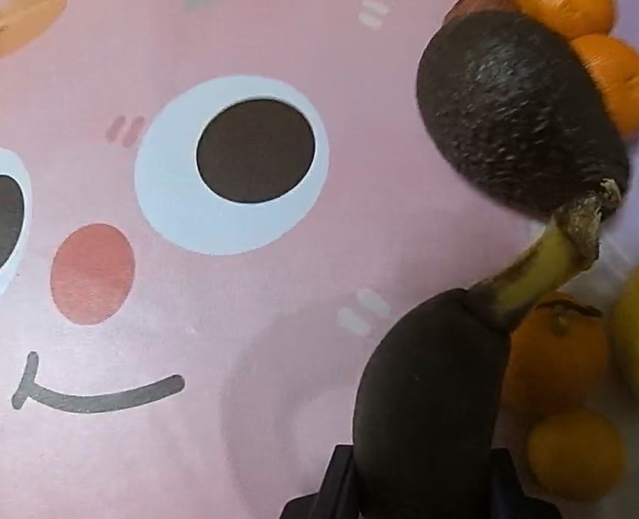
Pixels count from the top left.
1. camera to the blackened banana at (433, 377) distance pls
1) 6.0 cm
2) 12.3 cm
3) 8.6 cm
3)
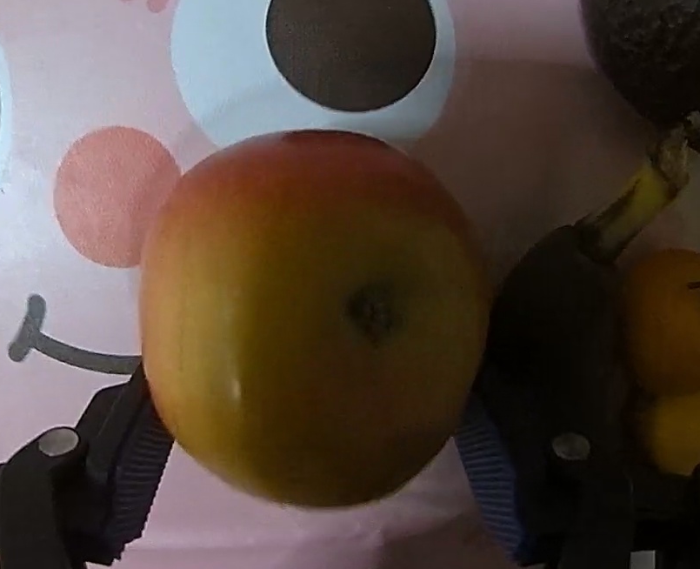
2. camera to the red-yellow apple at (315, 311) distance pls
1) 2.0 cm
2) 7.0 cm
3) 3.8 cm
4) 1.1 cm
2)
